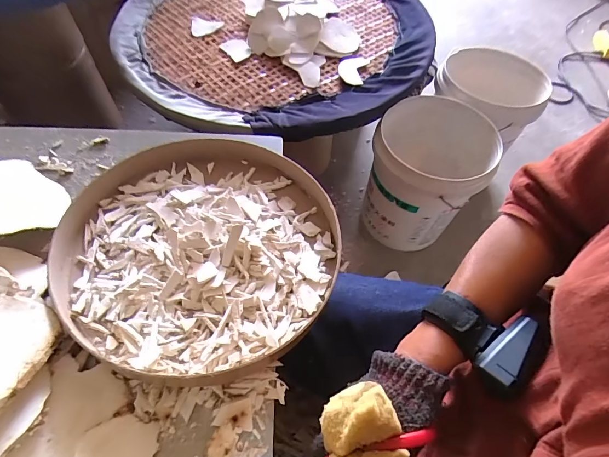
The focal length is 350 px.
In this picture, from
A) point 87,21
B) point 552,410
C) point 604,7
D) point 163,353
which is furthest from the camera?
point 604,7

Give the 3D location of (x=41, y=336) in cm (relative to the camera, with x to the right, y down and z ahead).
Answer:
(-23.2, 9.6, 31.0)

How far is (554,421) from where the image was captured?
0.810 ft

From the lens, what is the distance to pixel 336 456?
25.6 cm

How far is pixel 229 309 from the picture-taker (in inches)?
14.20

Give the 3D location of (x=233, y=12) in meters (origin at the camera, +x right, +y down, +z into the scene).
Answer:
(-0.207, -0.626, 1.020)

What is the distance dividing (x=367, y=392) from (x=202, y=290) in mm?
194

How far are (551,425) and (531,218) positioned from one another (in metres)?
0.165

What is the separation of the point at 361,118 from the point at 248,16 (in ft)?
1.502

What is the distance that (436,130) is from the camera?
0.884 m

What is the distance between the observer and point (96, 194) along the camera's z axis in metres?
0.432

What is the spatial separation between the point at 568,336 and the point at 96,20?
1.590 m

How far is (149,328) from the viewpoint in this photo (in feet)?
1.145

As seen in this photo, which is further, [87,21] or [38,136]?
[87,21]

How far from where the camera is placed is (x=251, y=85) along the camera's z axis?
2.827 feet

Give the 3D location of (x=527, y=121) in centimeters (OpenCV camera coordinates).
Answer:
(56.7, -27.2, 89.3)

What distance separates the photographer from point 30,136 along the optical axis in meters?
0.518

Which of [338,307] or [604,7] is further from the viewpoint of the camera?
[604,7]

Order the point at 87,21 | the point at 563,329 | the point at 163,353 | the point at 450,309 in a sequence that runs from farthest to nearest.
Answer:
the point at 87,21 → the point at 163,353 → the point at 450,309 → the point at 563,329

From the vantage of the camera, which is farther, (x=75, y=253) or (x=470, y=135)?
(x=470, y=135)

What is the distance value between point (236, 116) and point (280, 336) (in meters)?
0.593

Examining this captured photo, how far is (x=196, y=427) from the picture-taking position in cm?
32.8

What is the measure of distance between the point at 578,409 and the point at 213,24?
113.3cm
